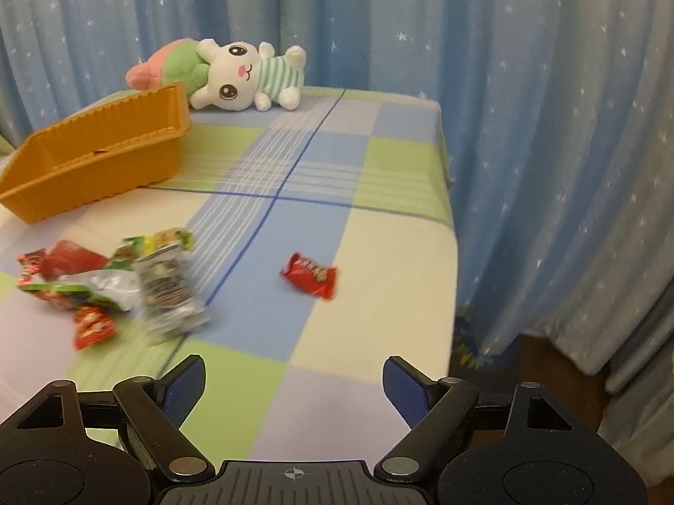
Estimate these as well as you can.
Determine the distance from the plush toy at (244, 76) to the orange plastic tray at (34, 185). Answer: The estimated distance from the orange plastic tray at (34, 185) to the plush toy at (244, 76) is 35.8 cm.
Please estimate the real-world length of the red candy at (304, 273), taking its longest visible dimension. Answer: Based on the photo, the length of the red candy at (304, 273) is estimated at 3.7 cm.
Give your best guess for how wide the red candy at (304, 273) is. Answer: The width across the red candy at (304, 273) works out to 2.2 cm.
